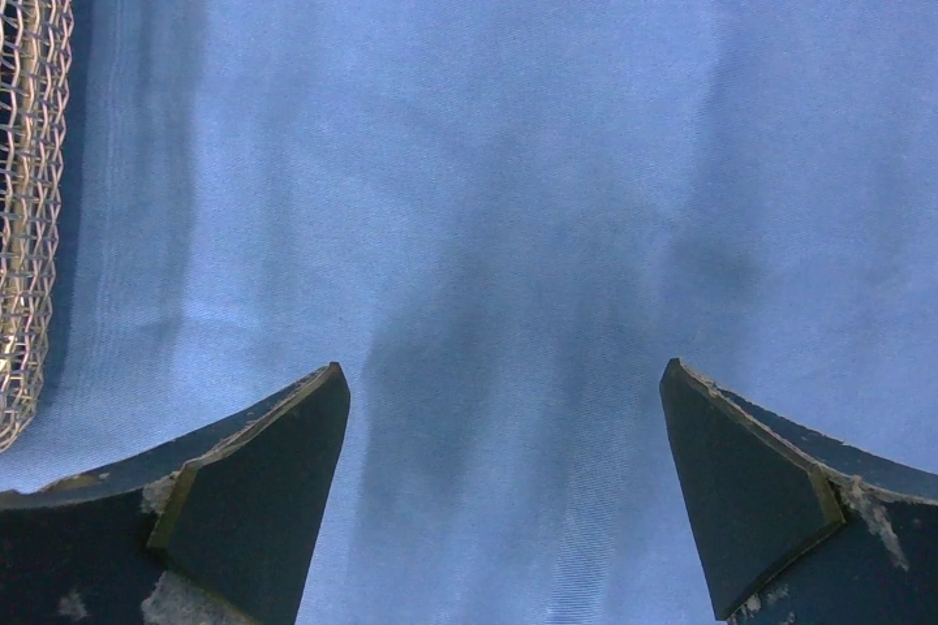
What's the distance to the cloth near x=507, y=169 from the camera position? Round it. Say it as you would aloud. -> seventeen centimetres
